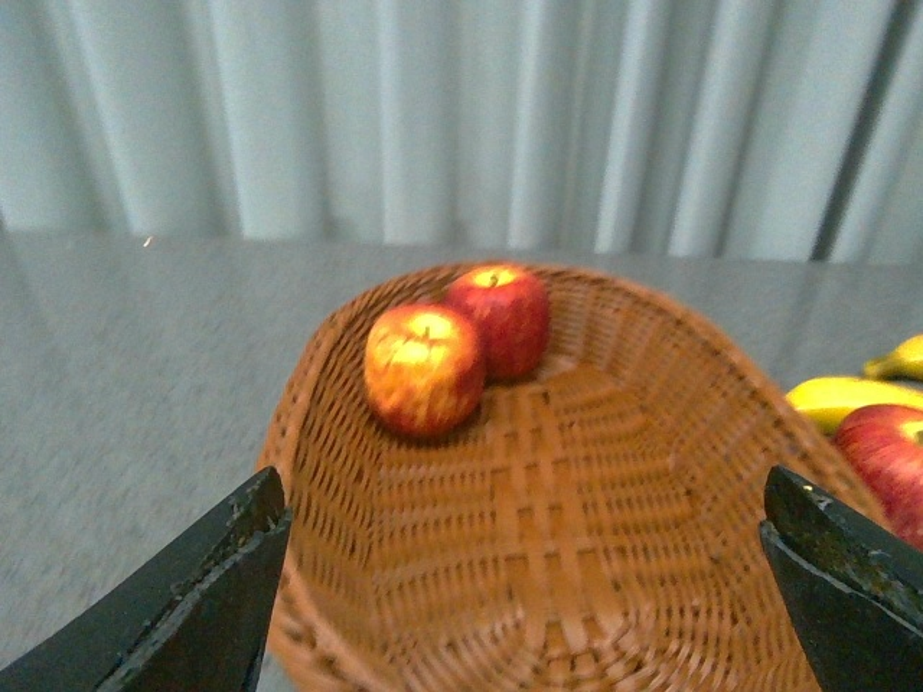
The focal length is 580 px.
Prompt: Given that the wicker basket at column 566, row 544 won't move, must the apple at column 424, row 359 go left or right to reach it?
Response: right

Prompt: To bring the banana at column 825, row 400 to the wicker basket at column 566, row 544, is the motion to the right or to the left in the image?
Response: left

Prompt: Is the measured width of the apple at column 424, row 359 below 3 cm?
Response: no

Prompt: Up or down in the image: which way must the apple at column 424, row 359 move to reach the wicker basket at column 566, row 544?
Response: down

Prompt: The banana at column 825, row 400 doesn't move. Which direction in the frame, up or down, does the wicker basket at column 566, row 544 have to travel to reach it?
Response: up

